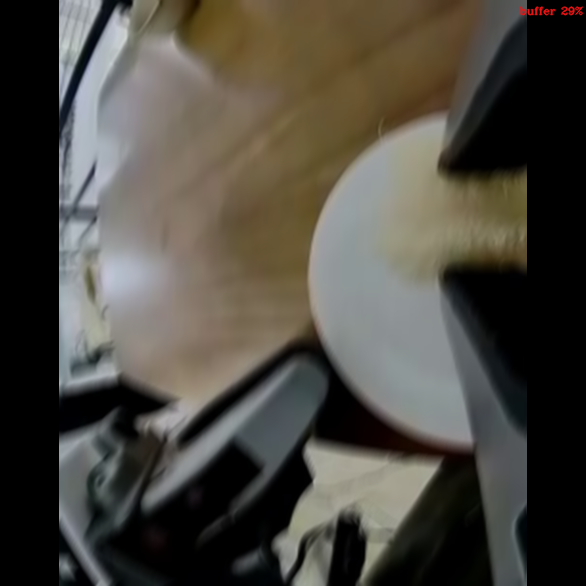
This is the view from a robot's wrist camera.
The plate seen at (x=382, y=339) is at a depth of 5.9 in.
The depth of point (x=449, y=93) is 4.3 in.
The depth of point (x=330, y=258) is 6.2 in.
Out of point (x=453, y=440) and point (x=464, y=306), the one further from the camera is point (x=453, y=440).
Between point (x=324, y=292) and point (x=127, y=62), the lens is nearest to point (x=324, y=292).
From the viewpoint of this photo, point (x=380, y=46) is 4.8 in away.
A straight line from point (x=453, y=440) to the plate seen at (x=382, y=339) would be 2.5 in long.
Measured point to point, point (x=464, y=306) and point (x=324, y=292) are 3.4 in apart.
